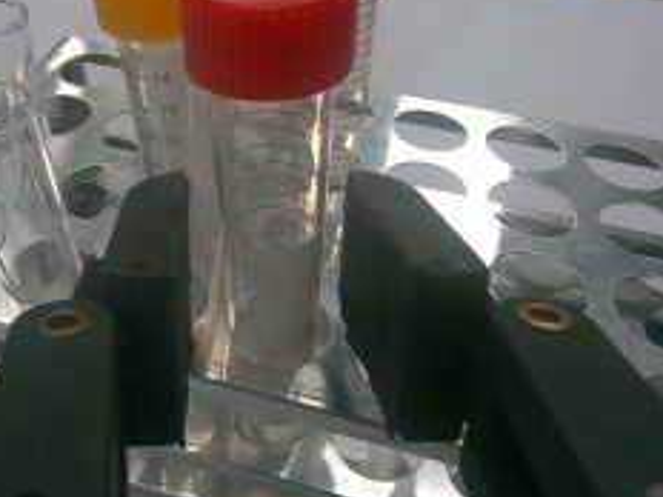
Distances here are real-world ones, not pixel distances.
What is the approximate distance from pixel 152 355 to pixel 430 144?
12.0 centimetres

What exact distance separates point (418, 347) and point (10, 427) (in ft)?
0.158

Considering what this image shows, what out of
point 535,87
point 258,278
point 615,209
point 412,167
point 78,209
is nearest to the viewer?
point 258,278

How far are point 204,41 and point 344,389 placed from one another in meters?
0.066

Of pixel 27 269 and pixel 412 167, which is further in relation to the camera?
pixel 412 167

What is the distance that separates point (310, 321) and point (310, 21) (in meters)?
0.054

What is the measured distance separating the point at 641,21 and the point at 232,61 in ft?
1.293

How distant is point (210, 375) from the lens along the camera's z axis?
107 mm

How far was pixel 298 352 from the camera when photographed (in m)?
0.108

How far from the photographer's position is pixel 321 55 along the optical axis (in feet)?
0.209

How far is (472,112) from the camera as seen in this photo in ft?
0.567

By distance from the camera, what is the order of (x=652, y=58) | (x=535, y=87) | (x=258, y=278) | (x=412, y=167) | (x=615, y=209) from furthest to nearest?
1. (x=652, y=58)
2. (x=535, y=87)
3. (x=615, y=209)
4. (x=412, y=167)
5. (x=258, y=278)

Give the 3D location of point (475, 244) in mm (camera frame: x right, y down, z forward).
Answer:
(28, -1, 131)

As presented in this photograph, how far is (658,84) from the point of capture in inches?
13.47

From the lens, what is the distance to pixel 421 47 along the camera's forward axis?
342mm

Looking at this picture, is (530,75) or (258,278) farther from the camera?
(530,75)

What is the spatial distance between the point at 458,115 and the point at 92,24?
241 millimetres

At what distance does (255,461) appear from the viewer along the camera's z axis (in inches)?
5.13

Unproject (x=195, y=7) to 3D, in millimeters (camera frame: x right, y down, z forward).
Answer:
(-13, -24, 60)

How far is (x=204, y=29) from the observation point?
0.199 feet

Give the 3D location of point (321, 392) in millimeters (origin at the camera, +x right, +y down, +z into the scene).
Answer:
(-2, 24, 107)

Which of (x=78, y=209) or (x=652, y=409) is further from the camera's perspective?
(x=78, y=209)

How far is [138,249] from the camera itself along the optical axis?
0.245 feet
